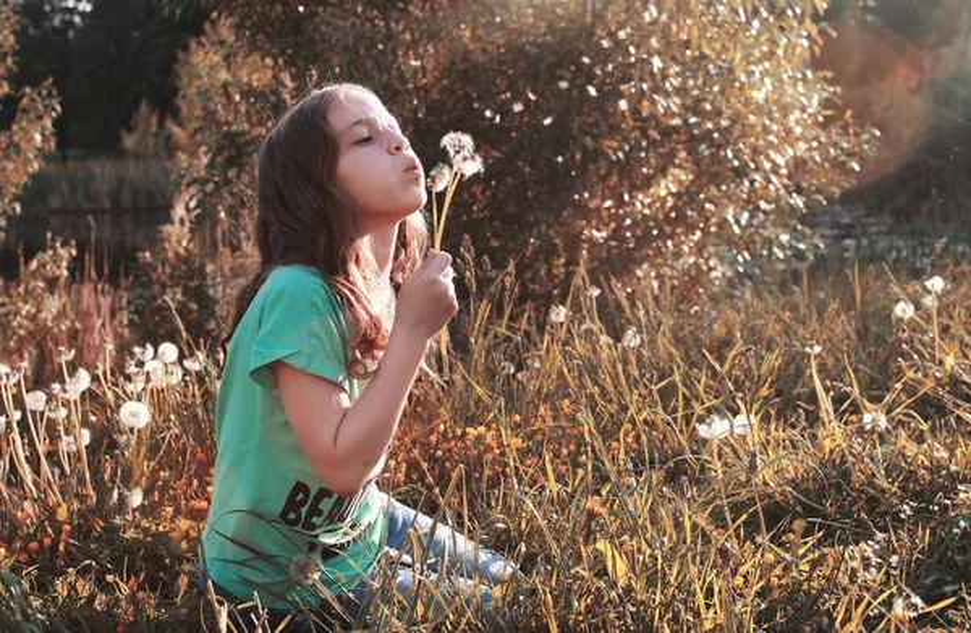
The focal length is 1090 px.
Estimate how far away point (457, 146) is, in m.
3.278
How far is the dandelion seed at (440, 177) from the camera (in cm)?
313.8
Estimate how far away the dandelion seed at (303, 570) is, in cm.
204.1
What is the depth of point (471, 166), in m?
3.129
